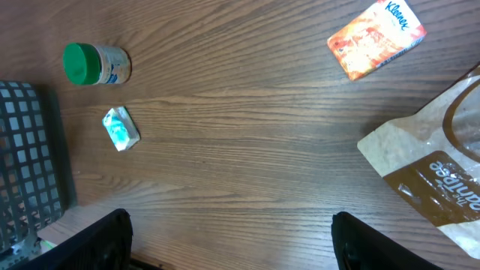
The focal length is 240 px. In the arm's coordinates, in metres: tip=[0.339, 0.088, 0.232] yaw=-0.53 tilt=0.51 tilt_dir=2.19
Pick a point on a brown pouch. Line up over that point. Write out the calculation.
Brown pouch: pixel (435, 165)
Going straight down, the gripper lands at: (326, 124)
Error right in the image ~ 0.102 m
Error up in the image ~ -0.019 m
Image right, in the arm's axes = (cos(yaw), sin(yaw)) = (cos(-0.53), sin(-0.53)) = (0.863, -0.506)
Image up, in the arm's axes = (-sin(yaw), cos(yaw)) = (0.506, 0.863)
Move = error right * image right + error up * image up = 0.102 * (0.863, -0.506) + (-0.019) * (0.506, 0.863) = (0.078, -0.068) m
Target = tip + move = (0.339, 0.088) + (0.078, -0.068) = (0.417, 0.020) m
Distance to move = sqrt(0.078**2 + (-0.068)**2) = 0.103 m
Lined up before moving (within 0.02 m)? 0.103 >= 0.02, so no
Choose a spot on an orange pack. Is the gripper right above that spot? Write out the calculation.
Orange pack: pixel (376, 39)
Going straight down, the gripper lands at: (326, 124)
Error right in the image ~ 0.044 m
Error up in the image ~ 0.094 m
Image right, in the arm's axes = (cos(yaw), sin(yaw)) = (cos(-0.53), sin(-0.53)) = (0.863, -0.506)
Image up, in the arm's axes = (-sin(yaw), cos(yaw)) = (0.506, 0.863)
Move = error right * image right + error up * image up = 0.044 * (0.863, -0.506) + 0.094 * (0.506, 0.863) = (0.086, 0.059) m
Target = tip + move = (0.339, 0.088) + (0.086, 0.059) = (0.425, 0.147) m
Distance to move = sqrt(0.086**2 + 0.059**2) = 0.104 m
Lined up (within 0.02 m)? 0.104 >= 0.02, so no
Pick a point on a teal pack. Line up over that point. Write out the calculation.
Teal pack: pixel (121, 127)
Going straight down, the gripper lands at: (326, 124)
Error right in the image ~ -0.358 m
Error up in the image ~ -0.037 m
Image right, in the arm's axes = (cos(yaw), sin(yaw)) = (cos(-0.53), sin(-0.53)) = (0.863, -0.506)
Image up, in the arm's axes = (-sin(yaw), cos(yaw)) = (0.506, 0.863)
Move = error right * image right + error up * image up = -0.358 * (0.863, -0.506) + (-0.037) * (0.506, 0.863) = (-0.328, 0.149) m
Target = tip + move = (0.339, 0.088) + (-0.328, 0.149) = (0.011, 0.237) m
Distance to move = sqrt((-0.328)**2 + 0.149**2) = 0.360 m
Lined up before moving (within 0.02 m)? 0.360 >= 0.02, so no
